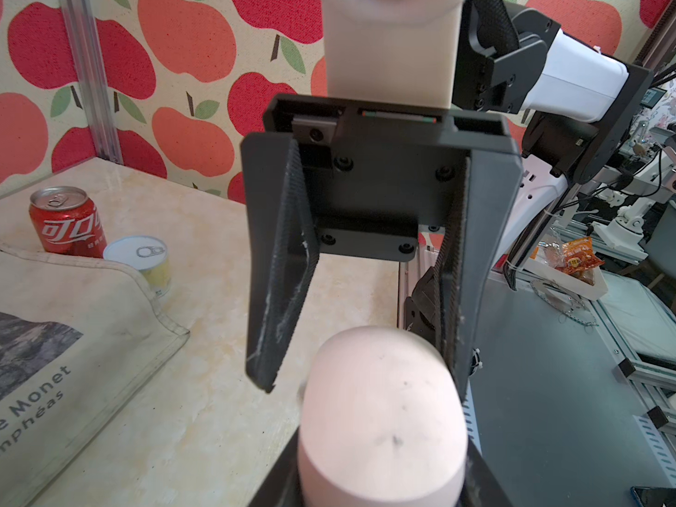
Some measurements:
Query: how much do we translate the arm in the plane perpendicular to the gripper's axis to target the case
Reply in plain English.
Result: Correction is 0.0 cm right and 2.6 cm up.
